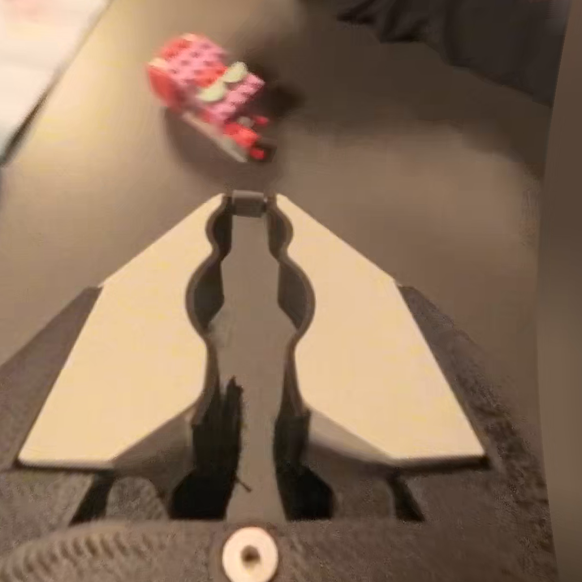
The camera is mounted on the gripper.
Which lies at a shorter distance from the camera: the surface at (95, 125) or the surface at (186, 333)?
surface at (186, 333)
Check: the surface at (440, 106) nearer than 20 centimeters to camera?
No
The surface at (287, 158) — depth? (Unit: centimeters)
25.4
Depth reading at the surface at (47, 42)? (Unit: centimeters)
24.0
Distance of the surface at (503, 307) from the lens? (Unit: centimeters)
25.7
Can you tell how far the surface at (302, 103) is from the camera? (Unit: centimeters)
26.7
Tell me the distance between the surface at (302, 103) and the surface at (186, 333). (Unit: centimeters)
22.2
